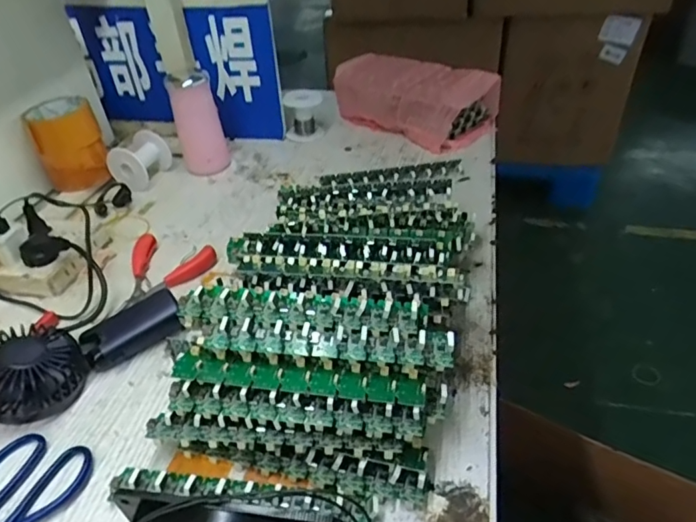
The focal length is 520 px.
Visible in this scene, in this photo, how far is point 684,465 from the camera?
122.4cm

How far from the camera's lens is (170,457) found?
409 mm

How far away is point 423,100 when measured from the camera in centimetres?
73.8

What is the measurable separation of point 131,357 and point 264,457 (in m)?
0.177

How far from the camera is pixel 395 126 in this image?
0.777 meters

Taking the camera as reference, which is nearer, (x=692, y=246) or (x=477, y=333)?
(x=477, y=333)

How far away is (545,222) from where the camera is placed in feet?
5.429

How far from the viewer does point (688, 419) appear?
1182 mm

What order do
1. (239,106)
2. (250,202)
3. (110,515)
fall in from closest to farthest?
(110,515) < (250,202) < (239,106)

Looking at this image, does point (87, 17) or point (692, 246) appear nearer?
point (87, 17)

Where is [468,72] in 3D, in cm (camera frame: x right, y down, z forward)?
(17.5, -27.4, 75.6)

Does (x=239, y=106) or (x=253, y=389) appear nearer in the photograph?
(x=253, y=389)

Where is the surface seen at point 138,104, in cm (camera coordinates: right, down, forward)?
(-33.3, -24.8, 82.6)

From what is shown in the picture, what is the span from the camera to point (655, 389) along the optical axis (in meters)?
1.232

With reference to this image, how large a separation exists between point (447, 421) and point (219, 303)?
0.685ft

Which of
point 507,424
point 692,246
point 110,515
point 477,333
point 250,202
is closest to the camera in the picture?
point 110,515

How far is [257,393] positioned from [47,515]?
0.570 ft

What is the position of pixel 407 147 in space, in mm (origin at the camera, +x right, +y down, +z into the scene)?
(87, -166, 760)

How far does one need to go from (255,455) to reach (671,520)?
0.753 metres

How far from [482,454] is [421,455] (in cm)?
5.1

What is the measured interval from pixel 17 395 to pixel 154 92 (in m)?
0.538

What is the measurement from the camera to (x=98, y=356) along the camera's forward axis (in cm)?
46.9

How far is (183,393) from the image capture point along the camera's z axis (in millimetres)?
402
